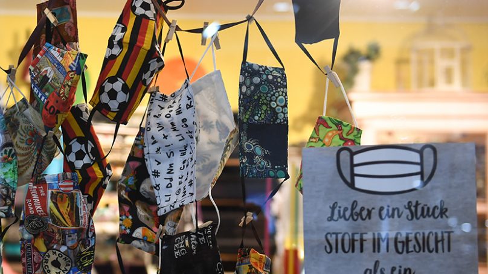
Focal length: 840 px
* **sensor-to-floral print mask at (263,116) distance (meters):** 1.27
* **distance camera to the colorful abstract print mask at (57,242) (meters):** 1.24
* **estimated depth of the fabric face mask at (171,146) (meters):** 1.25
